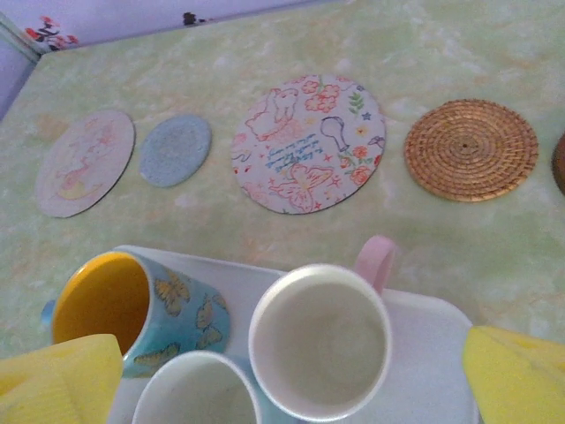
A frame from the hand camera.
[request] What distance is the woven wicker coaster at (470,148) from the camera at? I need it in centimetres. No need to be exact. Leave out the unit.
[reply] 31
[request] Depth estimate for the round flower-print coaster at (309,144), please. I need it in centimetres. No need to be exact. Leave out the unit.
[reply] 37
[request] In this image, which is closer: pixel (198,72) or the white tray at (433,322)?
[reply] white tray at (433,322)
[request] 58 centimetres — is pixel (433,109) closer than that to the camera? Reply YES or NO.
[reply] YES
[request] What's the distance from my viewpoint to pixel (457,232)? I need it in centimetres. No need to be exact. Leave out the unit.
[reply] 29
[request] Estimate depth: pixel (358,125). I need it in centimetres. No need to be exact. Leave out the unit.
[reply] 36
